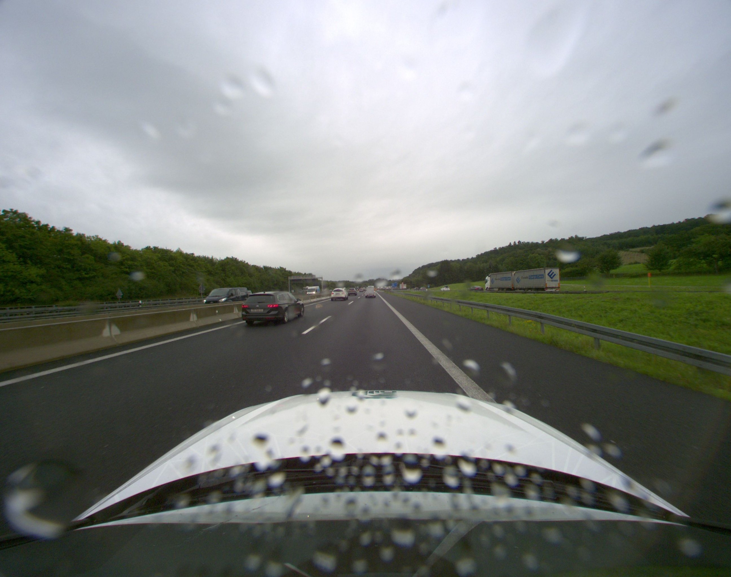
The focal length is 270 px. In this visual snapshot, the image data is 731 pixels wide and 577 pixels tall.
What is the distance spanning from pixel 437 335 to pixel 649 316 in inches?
279

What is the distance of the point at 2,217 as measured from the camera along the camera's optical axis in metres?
38.7

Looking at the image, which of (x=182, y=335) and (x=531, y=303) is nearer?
(x=182, y=335)

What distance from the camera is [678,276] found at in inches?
2052

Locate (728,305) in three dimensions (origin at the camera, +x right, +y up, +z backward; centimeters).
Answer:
(1071, -54, -820)

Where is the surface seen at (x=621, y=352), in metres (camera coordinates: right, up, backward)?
(5.30, -1.38, -5.78)

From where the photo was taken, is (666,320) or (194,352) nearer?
(194,352)

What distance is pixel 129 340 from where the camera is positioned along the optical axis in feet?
26.4

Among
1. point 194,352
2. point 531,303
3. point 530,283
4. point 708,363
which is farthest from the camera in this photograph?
point 530,283

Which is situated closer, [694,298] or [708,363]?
[708,363]

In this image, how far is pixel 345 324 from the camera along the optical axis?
11958 millimetres

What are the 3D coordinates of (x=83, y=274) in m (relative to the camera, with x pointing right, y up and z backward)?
(-45.01, 1.90, -42.93)

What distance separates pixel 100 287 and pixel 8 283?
1117 centimetres

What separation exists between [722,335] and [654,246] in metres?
74.5

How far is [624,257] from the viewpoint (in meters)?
64.5

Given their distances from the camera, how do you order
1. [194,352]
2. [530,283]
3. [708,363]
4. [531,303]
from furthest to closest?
[530,283]
[531,303]
[194,352]
[708,363]

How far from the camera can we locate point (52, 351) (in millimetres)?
6185

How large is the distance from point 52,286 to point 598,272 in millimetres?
104245

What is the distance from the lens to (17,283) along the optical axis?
33.9 m

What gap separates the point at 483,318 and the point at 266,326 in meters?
9.42

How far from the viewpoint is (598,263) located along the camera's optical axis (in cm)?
6502

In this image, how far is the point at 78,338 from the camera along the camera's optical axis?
6819mm

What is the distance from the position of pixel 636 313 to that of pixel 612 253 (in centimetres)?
7279
